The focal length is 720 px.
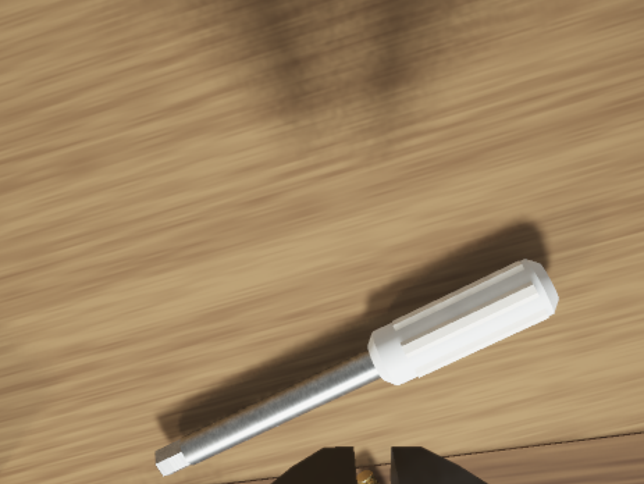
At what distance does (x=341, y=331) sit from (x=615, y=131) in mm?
98

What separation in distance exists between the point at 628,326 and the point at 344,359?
0.285 feet

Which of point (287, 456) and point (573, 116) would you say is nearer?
point (573, 116)

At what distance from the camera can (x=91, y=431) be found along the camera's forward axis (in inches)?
9.15

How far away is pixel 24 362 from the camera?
0.743ft

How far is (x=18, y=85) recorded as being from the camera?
0.203 metres

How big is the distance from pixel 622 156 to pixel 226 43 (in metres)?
0.116

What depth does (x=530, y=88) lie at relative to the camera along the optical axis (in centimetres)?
19.9

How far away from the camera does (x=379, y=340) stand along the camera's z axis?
0.676 ft

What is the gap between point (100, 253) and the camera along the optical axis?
0.216 meters

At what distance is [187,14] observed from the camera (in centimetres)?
19.7

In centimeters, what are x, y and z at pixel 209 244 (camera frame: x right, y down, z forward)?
(-3.4, 0.1, 21.4)

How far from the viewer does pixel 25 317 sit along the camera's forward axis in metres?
0.222

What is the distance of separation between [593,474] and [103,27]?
20.2 centimetres

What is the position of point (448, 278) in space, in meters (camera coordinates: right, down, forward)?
(0.038, 0.011, 0.215)

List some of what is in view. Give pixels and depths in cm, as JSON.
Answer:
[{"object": "screwdriver", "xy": [388, 356], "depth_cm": 20.3}]
